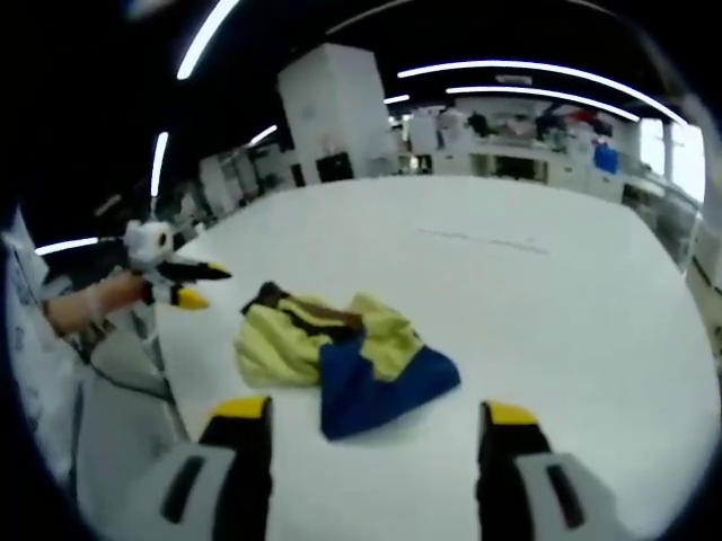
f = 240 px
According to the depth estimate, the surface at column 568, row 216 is 43.9 centimetres from the camera.
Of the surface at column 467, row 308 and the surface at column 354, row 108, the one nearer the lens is the surface at column 467, row 308.
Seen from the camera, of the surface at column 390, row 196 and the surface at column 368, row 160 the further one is the surface at column 368, row 160.
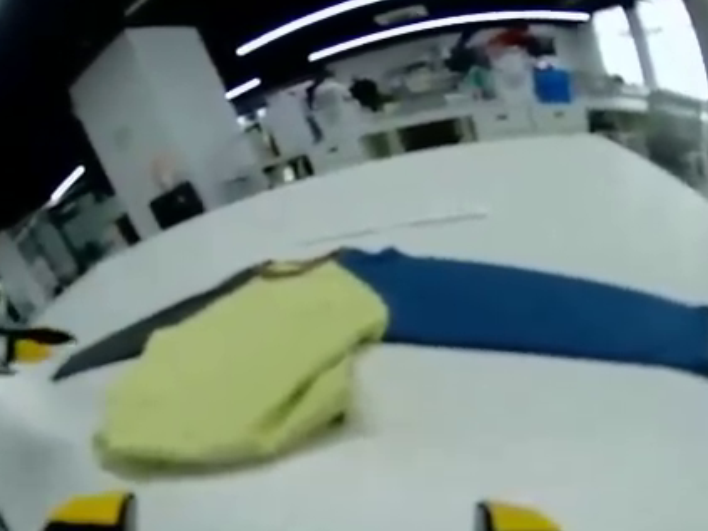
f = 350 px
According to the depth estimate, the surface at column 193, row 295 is 52.7 centimetres from the camera.
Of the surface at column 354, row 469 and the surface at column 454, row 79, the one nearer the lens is the surface at column 354, row 469.
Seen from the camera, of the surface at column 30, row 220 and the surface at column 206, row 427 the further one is the surface at column 30, row 220.
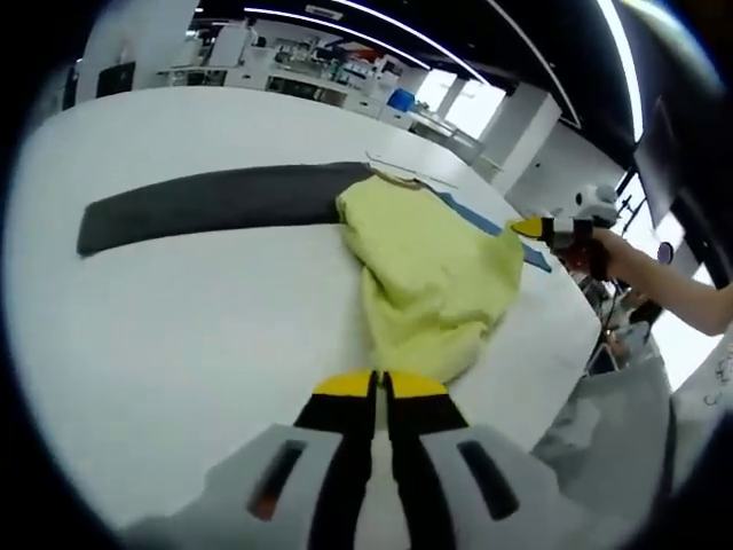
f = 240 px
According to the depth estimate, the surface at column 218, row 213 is 20.6 centimetres from the camera.
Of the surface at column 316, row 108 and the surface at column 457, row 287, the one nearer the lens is the surface at column 457, row 287.
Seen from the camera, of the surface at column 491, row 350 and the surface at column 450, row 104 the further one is the surface at column 450, row 104.
